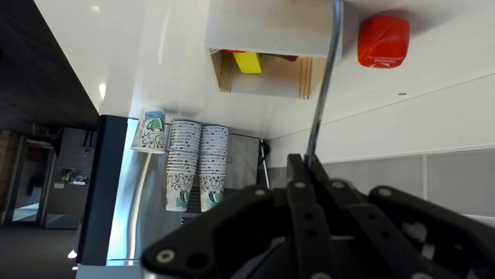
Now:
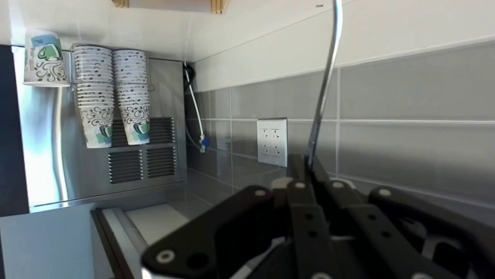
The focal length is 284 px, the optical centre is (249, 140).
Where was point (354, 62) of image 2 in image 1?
[443, 149]
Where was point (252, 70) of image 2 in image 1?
[327, 150]
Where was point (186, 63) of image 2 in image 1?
[263, 140]
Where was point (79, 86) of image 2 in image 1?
[170, 154]
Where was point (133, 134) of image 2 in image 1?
[207, 202]
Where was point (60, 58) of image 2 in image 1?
[162, 129]
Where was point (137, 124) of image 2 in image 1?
[212, 193]
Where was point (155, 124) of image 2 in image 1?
[227, 194]
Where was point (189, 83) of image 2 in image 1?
[263, 159]
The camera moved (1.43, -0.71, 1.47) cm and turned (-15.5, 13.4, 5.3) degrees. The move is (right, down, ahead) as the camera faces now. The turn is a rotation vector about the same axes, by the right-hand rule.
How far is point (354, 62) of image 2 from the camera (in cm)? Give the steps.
Same point in image 1: (443, 149)
Lens distortion: small
With the camera's turn undone = (443, 149) rotated by (15.5, -13.4, -5.3) degrees = (359, 60)
Shift in x = 359 − 354 = 5 px, too small to triangulate
Depth by eye ≈ 51.5 cm
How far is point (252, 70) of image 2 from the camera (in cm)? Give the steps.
Same point in image 1: (327, 150)
Lens distortion: small
With the camera's turn undone = (327, 150) rotated by (15.5, -13.4, -5.3) degrees = (257, 68)
Shift in x = 257 − 252 = 5 px, too small to triangulate
Depth by eye ≈ 77.3 cm
